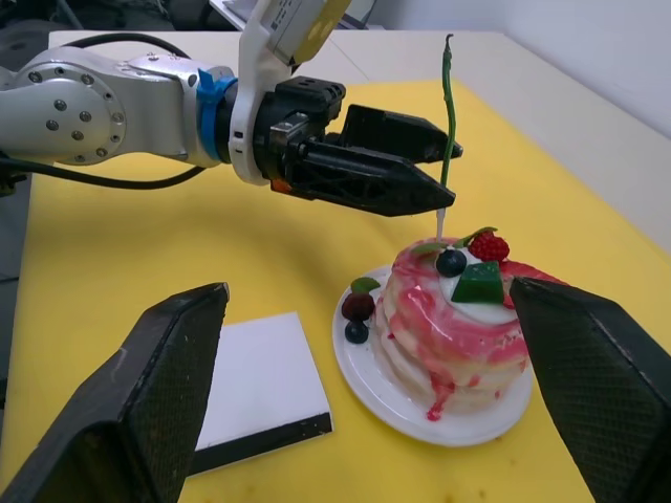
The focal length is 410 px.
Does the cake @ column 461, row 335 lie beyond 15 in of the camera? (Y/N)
N
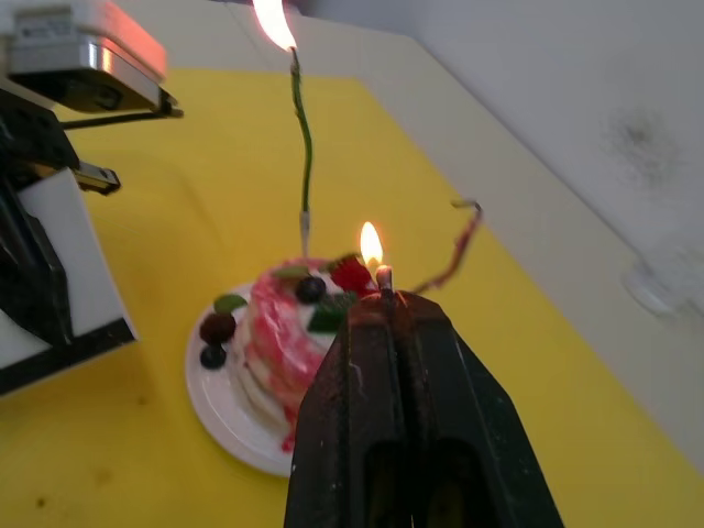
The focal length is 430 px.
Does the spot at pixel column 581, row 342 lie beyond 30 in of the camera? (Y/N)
N
